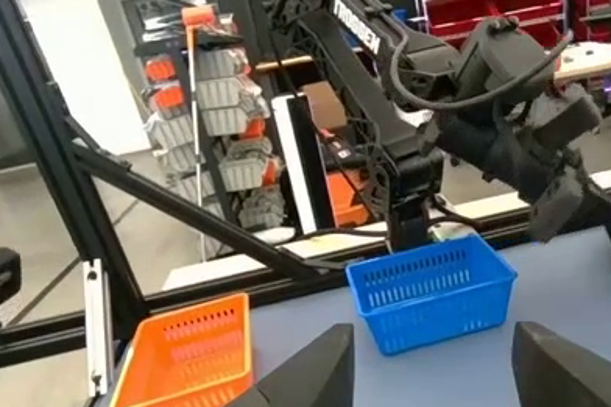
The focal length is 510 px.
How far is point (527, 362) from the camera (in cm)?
9.7
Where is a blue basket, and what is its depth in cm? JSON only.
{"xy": [438, 301], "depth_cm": 45.4}
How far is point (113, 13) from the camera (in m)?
3.22
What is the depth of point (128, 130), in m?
3.38
